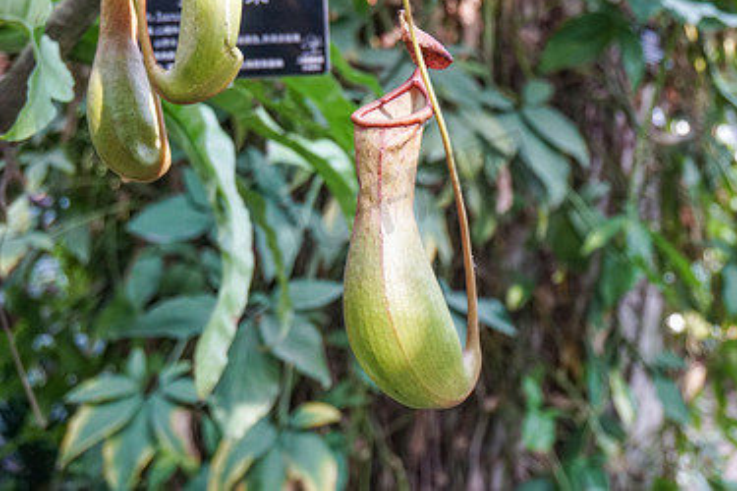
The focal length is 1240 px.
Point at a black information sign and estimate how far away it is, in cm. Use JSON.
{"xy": [264, 12], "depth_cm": 78.6}
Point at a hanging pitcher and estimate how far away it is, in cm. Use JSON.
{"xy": [399, 264], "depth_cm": 52.6}
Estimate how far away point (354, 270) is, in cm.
52.7
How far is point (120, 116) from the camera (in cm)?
54.3
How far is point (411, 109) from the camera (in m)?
0.573
